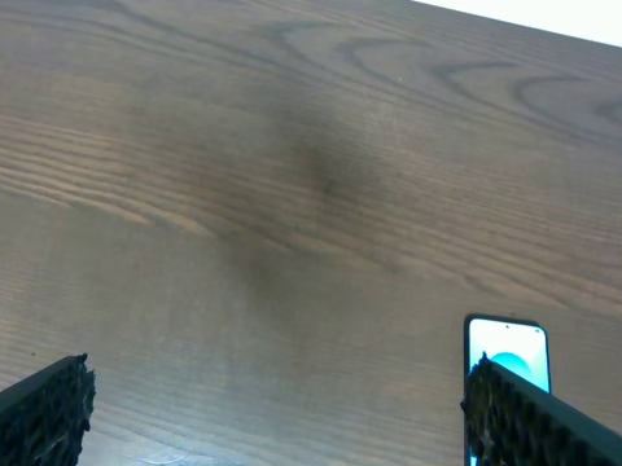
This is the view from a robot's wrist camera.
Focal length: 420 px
Question: side-to-side offset of the phone from fingertips
Answer: Right by 20.7 cm.

Question: Looking down the gripper's axis, how far ahead of the tips is the phone?
Answer: Approx. 22.9 cm.

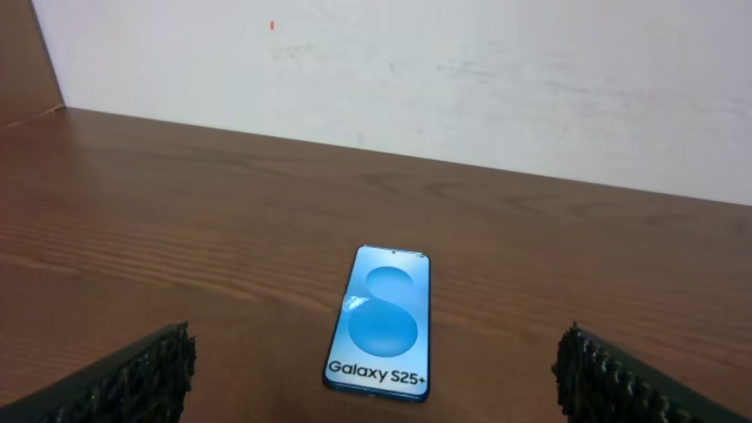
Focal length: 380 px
Question: Looking down the gripper's axis, how far ahead of the tips is the phone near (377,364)?
Answer: Approx. 12.5 cm.

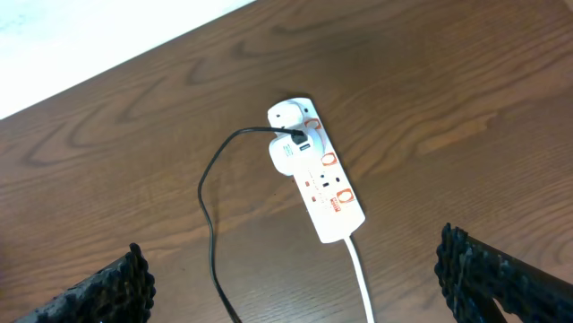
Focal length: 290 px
Question: Looking down the gripper's axis, how far ahead of the tips is the socket near (311,164)?
Answer: Approx. 28.8 cm.

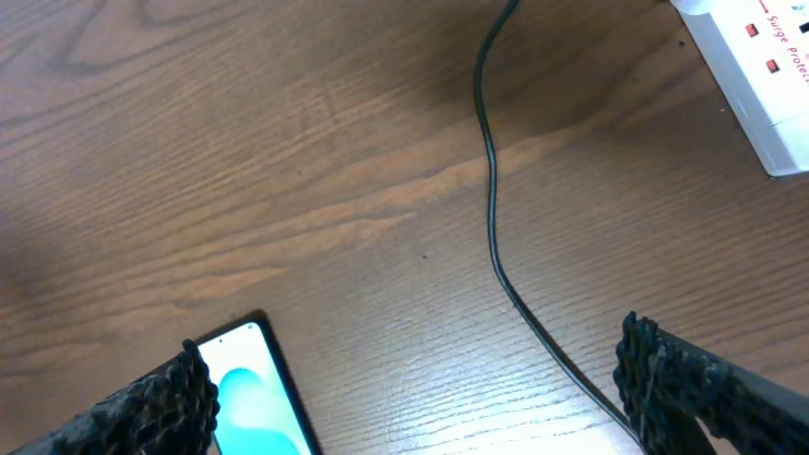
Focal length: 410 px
Question: Looking down the gripper's axis, how far ahead of the tips is the phone?
Answer: Approx. 14.0 cm.

